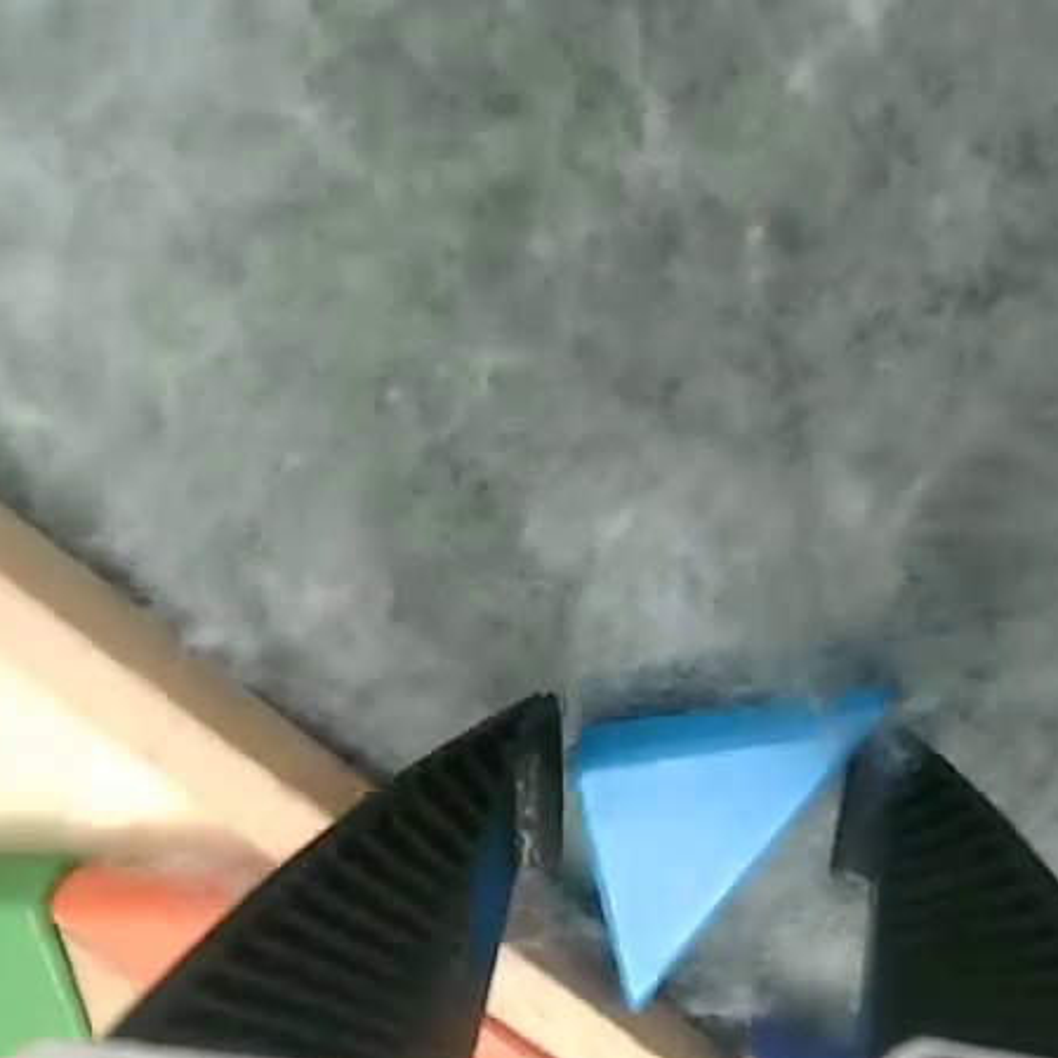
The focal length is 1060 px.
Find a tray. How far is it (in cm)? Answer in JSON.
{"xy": [128, 632], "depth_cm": 11.7}
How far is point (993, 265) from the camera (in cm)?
9.9
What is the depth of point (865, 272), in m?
0.101
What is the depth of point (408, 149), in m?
0.100
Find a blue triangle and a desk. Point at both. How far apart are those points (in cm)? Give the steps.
Blue triangle: at (691, 814), depth ~ 11.8 cm
Desk: at (809, 309), depth ~ 10.2 cm
Offset across the image ~ 5.3 cm
Depth offset = 11.8 - 10.2 = 1.6 cm
Total distance = sqrt(offset across the image**2 + depth offset**2) = sqrt(5.3**2 + 1.6**2) = 5.5 cm
